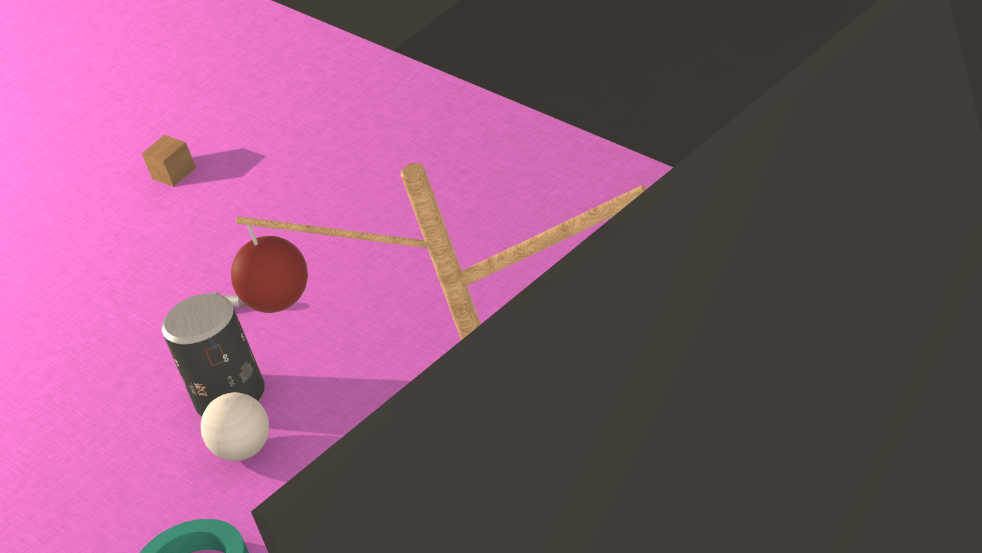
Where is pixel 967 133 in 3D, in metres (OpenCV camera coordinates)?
(0.430, -0.129, 3.228)

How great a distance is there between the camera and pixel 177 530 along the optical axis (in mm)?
3404

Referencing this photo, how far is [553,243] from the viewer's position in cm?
307.0

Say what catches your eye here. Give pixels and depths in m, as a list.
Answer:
- can (211, 350): 3.498 m

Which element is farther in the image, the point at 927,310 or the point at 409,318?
the point at 409,318

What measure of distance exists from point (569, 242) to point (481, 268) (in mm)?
546

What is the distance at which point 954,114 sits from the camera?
320.7 centimetres

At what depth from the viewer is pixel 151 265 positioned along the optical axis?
12.461 ft

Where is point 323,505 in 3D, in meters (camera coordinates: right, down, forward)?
(-0.133, 0.181, 2.836)

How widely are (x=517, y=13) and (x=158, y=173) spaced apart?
1.542 metres

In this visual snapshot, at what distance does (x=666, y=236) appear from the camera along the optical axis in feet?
9.857

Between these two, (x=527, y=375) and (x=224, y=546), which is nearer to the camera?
(x=527, y=375)

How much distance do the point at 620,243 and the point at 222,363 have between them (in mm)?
665

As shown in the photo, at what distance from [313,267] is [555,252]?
0.879ft

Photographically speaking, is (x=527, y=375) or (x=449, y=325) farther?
(x=449, y=325)

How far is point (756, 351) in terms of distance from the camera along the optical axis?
10.261 feet

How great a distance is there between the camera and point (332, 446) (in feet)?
9.346

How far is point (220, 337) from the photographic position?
11.469ft
